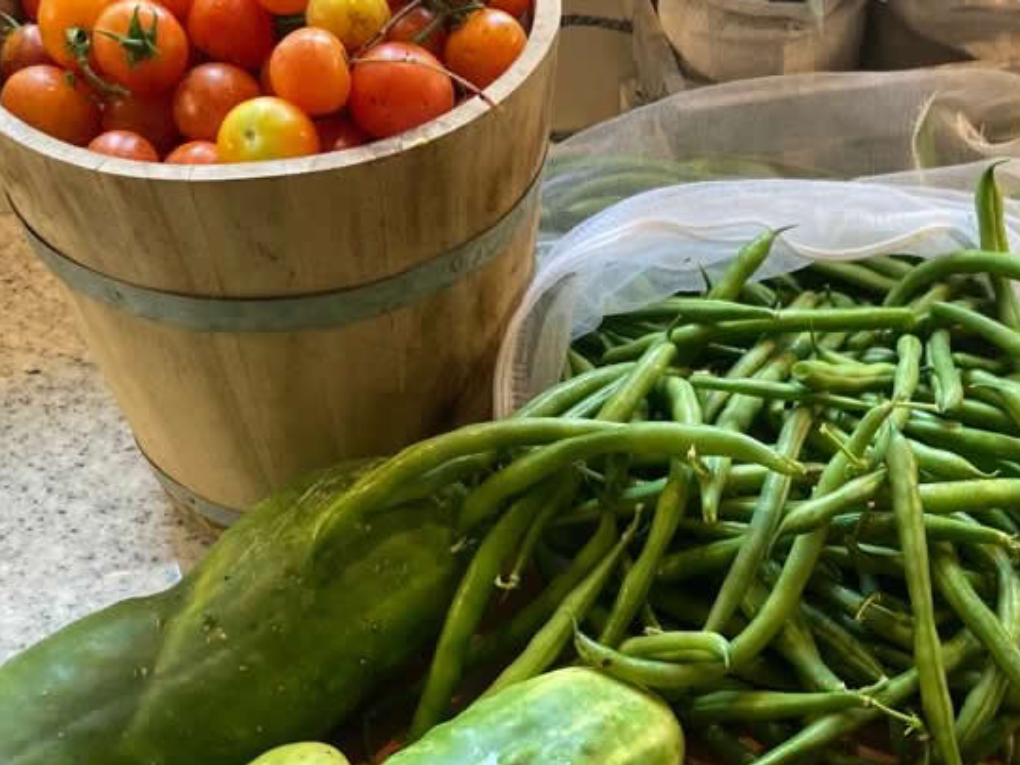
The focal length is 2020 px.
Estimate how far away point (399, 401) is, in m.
0.65
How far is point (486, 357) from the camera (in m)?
0.67
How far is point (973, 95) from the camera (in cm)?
76.0
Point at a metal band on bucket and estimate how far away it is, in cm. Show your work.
Location: (291, 305)
Edge pixels: (68, 286), (529, 218)
Apparent size = √((529 - 68)² + (286 - 218)²) = 466 px
True size ≈ 13.7 cm
Distance from the camera = focal length × true size / apparent size = 2020 × 13.7 / 466 = 59.4 cm
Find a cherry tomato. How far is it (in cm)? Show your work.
Location: (267, 131)
Edge pixels: (216, 138), (314, 129)
Apparent size = √((314 - 216)² + (138 - 129)²) = 98 px
True size ≈ 2.8 cm
Distance from the camera = focal length × true size / apparent size = 2020 × 2.8 / 98 = 57.7 cm
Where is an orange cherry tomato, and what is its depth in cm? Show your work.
Location: (399, 89)
Edge pixels: (352, 99), (450, 80)
Apparent size = √((450 - 352)² + (99 - 80)²) = 100 px
True size ≈ 2.9 cm
Distance from the camera = focal length × true size / apparent size = 2020 × 2.9 / 100 = 58.6 cm
